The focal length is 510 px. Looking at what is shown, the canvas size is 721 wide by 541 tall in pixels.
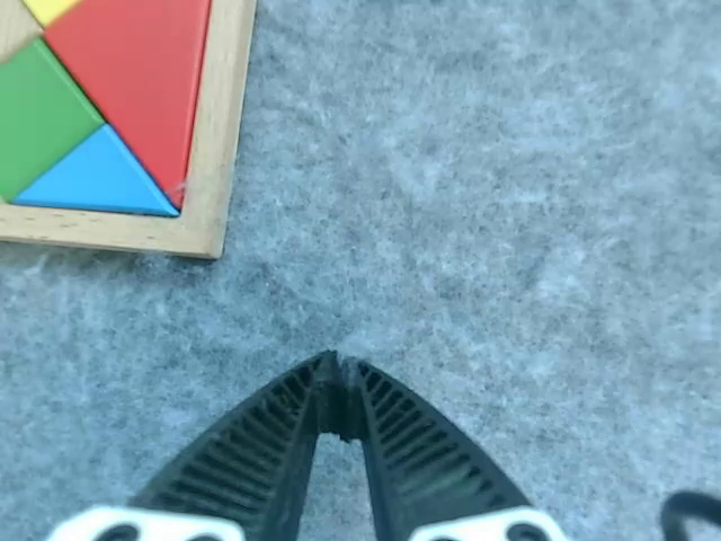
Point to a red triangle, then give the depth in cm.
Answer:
[135,80], 14.1 cm

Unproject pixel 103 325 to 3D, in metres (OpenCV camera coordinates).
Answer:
(-0.075, 0.015, 0.141)

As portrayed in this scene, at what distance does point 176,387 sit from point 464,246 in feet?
0.283

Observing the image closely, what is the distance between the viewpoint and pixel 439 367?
133 millimetres

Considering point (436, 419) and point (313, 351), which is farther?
point (313, 351)

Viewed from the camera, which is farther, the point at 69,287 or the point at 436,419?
the point at 69,287

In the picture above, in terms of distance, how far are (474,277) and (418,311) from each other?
0.057 ft

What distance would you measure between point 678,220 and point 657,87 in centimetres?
3.7

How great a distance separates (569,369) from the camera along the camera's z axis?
0.429 ft

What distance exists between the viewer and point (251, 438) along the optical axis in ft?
0.309

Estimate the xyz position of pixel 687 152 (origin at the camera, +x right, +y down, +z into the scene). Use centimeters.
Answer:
(8.3, -3.1, 13.5)

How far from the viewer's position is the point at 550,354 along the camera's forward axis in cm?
13.1

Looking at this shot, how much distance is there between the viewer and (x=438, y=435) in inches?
3.82

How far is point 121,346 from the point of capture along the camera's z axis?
0.458 ft

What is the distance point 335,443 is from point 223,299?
0.161 ft

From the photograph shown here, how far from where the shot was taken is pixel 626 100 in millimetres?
138

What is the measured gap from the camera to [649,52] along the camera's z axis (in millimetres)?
140

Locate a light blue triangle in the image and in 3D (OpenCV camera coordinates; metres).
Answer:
(101, 175), at (-0.073, -0.026, 0.137)
